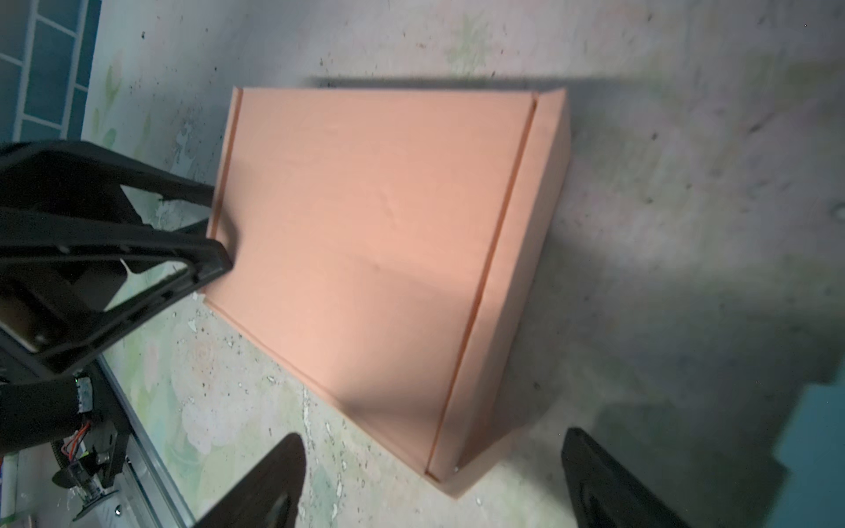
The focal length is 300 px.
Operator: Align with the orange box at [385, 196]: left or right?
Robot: left
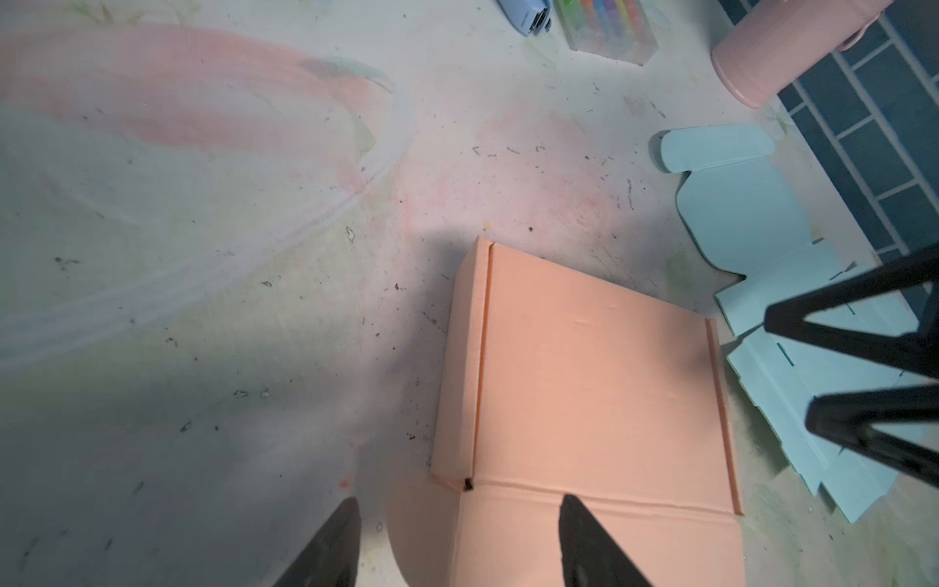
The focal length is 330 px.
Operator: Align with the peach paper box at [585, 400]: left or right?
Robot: right
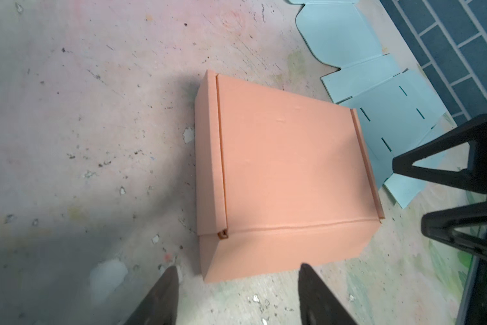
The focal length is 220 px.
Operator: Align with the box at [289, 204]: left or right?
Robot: right
